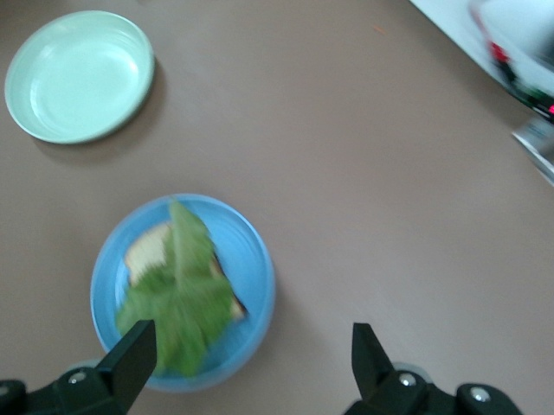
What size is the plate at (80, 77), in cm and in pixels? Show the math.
Real size ~ 19.9 cm
Edge pixels: (10, 112), (149, 42)
Size in pixels = sqrt((149 - 10)**2 + (112 - 42)**2) = 156 px
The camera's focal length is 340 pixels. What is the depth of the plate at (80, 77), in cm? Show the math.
Distance from the camera = focal length * real size / size in pixels = 340 * 19.9 / 156 = 43.4 cm
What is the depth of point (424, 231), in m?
0.372
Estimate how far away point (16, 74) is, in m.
0.445
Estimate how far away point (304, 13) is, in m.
0.460
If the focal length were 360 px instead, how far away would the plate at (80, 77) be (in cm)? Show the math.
Distance from the camera = focal length * real size / size in pixels = 360 * 19.9 / 156 = 45.9 cm
